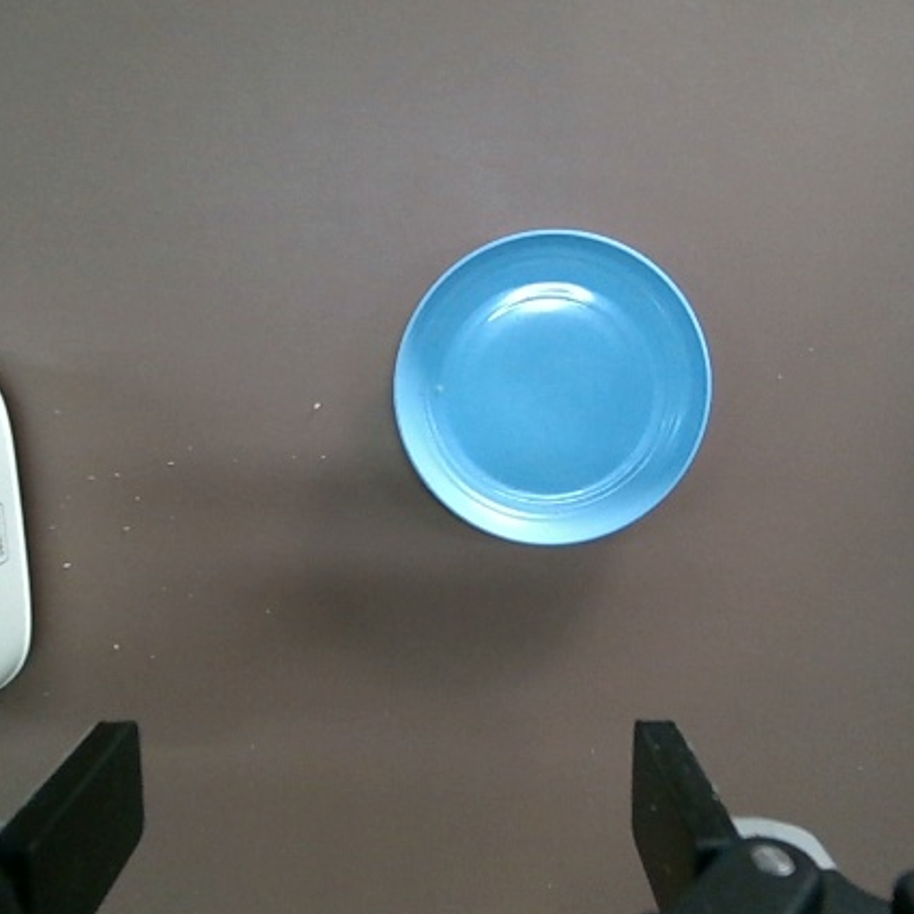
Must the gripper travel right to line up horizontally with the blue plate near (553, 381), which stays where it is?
yes
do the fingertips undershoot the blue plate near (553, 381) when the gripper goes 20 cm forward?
yes
